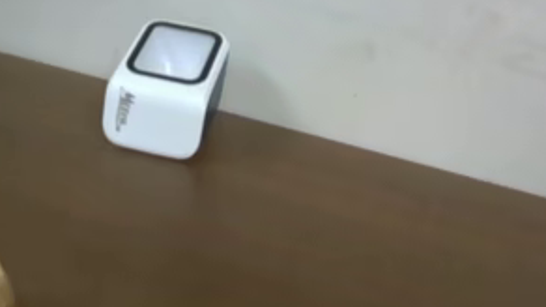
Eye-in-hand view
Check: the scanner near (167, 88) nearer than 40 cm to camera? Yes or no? no
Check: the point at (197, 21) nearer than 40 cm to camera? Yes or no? no
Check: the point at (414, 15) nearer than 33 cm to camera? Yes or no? no
